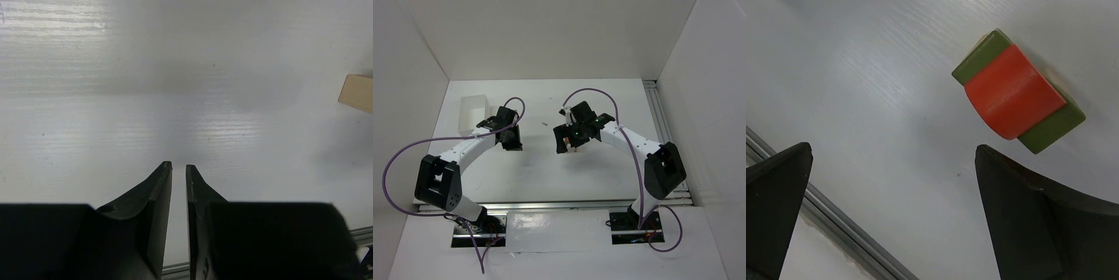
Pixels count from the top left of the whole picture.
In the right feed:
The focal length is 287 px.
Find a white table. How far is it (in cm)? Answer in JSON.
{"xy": [846, 28], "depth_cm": 25.4}
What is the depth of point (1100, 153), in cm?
21.4
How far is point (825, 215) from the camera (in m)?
0.339
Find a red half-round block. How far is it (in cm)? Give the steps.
Location: (1005, 88)
Edges: (987, 67), (1036, 124)
Span in pixels = sqrt((1036 - 987)^2 + (124 - 67)^2) = 75 px
True span ≈ 3.5 cm
Distance = focal length * true span / span in pixels = 287 * 3.5 / 75 = 13.4 cm
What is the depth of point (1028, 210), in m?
0.086
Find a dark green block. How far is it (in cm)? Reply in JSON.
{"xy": [1054, 126], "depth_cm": 13.4}
